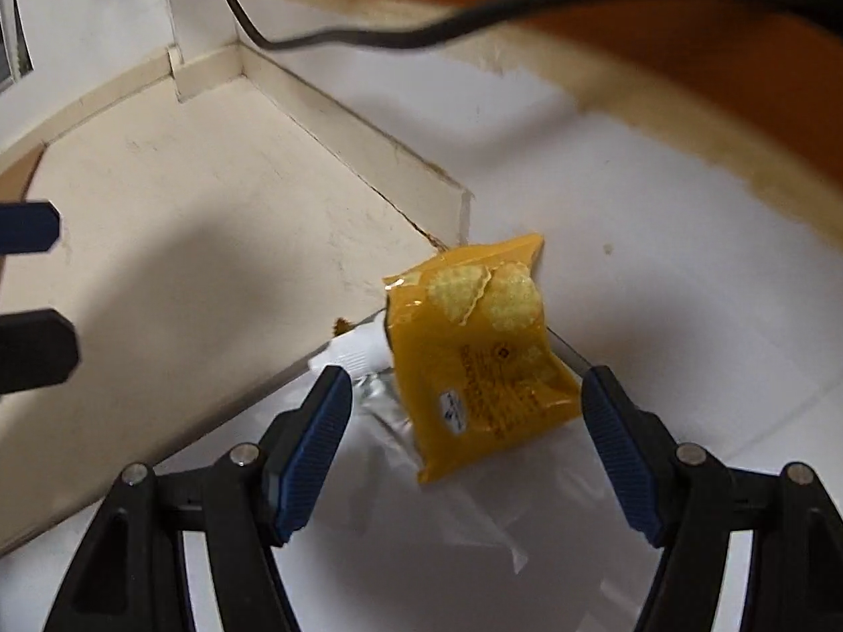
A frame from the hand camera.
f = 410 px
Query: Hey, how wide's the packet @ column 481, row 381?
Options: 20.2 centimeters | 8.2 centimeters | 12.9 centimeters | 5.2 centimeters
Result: 5.2 centimeters
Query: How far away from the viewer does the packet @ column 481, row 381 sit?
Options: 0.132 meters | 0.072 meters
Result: 0.132 meters
